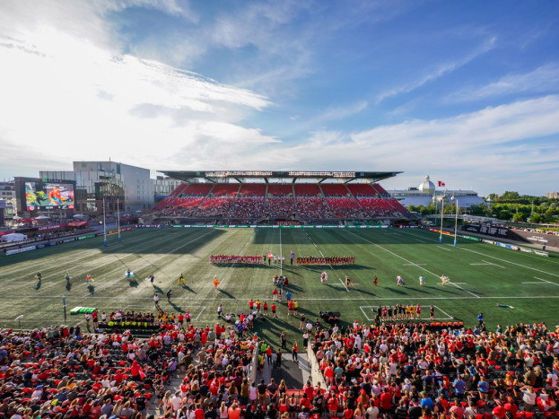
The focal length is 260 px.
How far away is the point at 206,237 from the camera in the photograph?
5027 centimetres

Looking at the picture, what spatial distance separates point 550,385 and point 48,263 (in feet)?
143

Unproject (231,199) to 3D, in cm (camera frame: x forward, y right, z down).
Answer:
(7913, -1417, -283)

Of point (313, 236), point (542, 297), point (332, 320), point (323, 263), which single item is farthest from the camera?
point (313, 236)

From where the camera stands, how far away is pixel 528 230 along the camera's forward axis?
1870 inches

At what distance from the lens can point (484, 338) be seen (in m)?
13.3

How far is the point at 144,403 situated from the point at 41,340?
9760mm

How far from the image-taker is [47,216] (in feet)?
216

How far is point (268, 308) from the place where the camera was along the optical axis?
20013mm

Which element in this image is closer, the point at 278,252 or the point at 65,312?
the point at 65,312

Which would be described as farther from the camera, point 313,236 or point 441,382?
point 313,236

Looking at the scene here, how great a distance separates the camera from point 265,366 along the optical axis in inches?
511

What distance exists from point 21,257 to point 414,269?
4912 centimetres

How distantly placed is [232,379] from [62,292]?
2132 cm

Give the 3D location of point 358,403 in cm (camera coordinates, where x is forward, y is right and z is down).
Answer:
(793, 238, 584)

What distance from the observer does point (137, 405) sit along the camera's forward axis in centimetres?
883

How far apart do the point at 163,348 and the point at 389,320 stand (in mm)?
14085

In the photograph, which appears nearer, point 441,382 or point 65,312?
point 441,382

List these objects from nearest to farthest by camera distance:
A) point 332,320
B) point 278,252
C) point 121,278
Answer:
point 332,320, point 121,278, point 278,252

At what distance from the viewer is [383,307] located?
1948 centimetres

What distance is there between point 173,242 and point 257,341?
34.6 m

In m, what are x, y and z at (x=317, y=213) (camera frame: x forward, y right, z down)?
(72.28, 10.34, 1.33)

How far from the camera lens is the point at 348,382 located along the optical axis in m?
10.2
